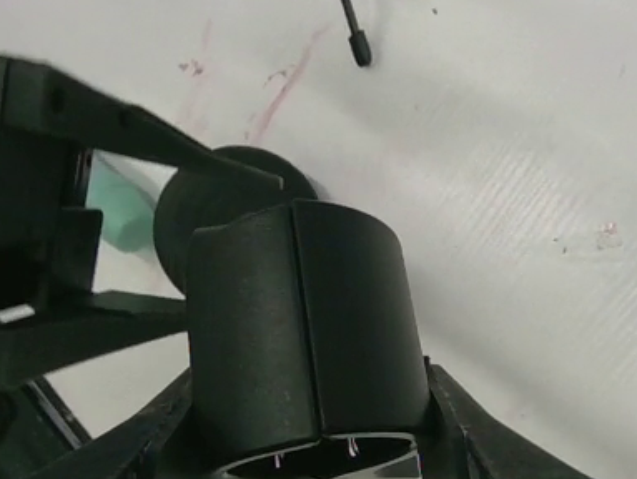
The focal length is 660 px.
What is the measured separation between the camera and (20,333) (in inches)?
8.64

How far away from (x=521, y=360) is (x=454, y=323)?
0.05 meters

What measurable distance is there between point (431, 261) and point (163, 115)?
0.25 metres

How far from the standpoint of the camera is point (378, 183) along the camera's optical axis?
43.2cm

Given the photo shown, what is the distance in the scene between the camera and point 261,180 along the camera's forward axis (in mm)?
298

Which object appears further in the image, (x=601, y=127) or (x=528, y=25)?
(x=528, y=25)

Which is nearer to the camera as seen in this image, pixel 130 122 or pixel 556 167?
pixel 130 122

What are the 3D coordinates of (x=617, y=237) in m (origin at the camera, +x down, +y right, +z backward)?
(-0.001, 0.168, -0.359)

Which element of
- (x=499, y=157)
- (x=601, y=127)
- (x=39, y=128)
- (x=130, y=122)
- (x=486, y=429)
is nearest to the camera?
(x=486, y=429)

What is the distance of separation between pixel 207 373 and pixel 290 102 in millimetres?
388

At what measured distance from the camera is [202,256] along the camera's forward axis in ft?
0.35

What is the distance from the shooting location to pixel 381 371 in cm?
9.6

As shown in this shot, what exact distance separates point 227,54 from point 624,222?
1.010 ft

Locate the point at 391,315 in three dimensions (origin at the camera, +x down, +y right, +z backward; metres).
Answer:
(0.012, 0.012, -0.103)

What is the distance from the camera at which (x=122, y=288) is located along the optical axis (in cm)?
52.4

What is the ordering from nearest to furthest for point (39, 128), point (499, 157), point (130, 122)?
point (39, 128) → point (130, 122) → point (499, 157)

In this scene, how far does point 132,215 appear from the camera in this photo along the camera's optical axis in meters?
0.49

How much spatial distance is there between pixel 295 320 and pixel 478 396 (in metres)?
0.31

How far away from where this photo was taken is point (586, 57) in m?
0.38

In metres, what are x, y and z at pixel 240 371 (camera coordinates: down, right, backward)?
(0.020, -0.012, -0.096)

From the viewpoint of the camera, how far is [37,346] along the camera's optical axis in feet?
0.75

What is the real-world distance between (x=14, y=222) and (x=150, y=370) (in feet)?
0.97

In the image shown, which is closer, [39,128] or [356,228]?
[356,228]
